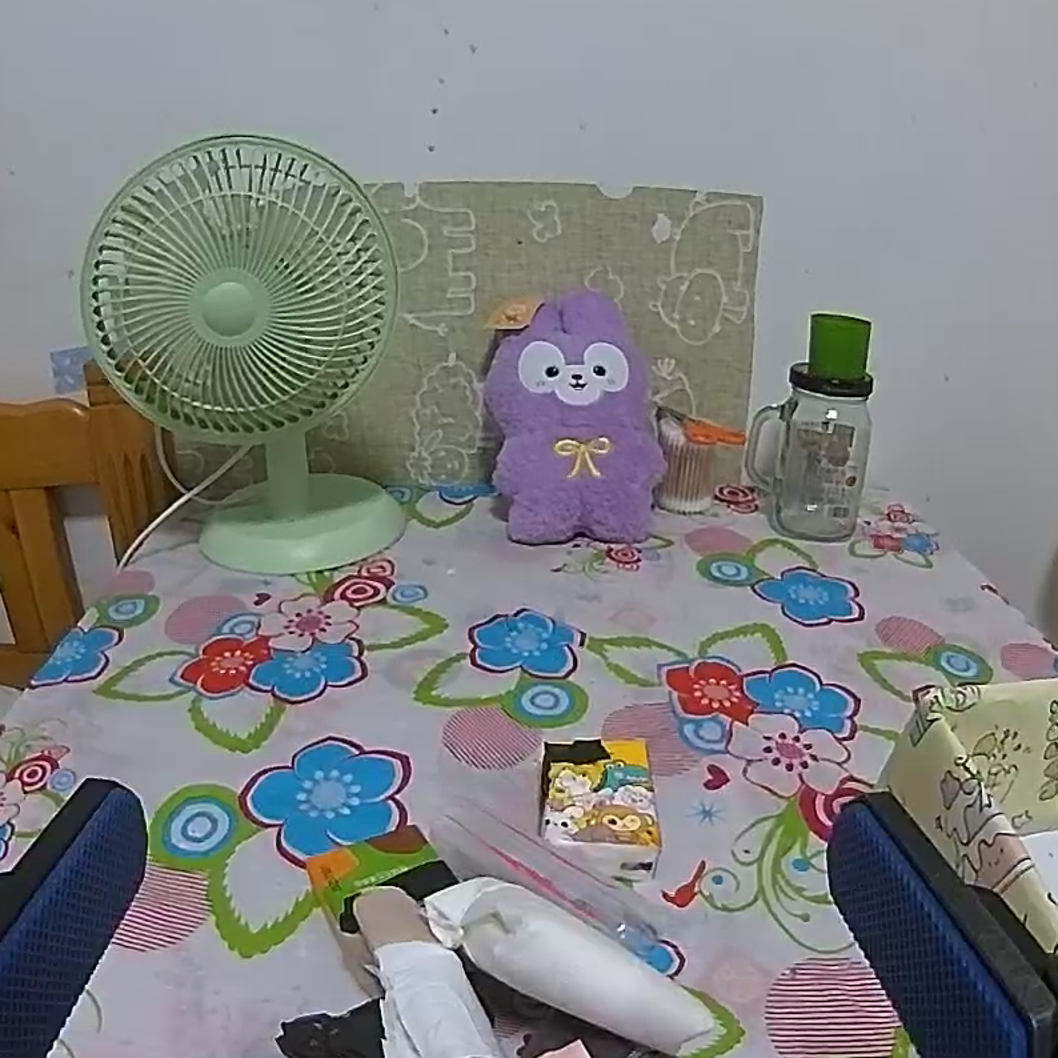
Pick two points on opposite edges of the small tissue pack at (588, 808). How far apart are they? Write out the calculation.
True span ≈ 5.3 cm
Opposite edges: (538, 808), (656, 808)
Span in pixels = 656 - 538 = 118 px
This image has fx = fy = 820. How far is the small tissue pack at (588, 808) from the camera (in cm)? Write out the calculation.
Depth = focal length × true span / span in pixels = 820 × 5.3 / 118 = 36.8 cm
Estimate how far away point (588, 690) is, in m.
0.470
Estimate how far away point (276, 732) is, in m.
0.436
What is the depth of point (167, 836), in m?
0.356
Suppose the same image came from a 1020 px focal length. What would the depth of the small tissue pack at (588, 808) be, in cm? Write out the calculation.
Depth = focal length × true span / span in pixels = 1020 × 5.3 / 118 = 45.8 cm
